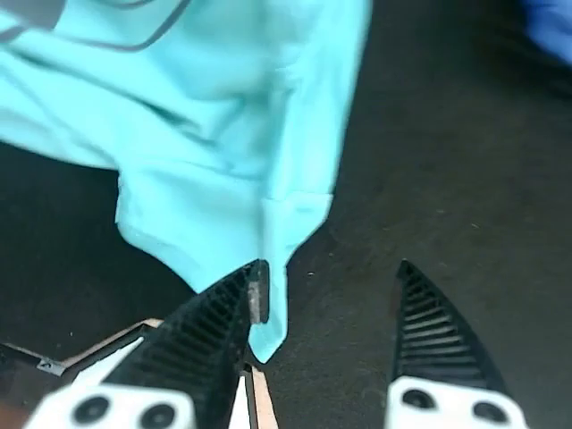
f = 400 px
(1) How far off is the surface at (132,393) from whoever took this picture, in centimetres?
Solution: 7.7 centimetres
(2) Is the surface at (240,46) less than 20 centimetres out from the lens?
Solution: Yes
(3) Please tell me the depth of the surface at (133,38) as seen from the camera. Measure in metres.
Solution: 0.181 metres
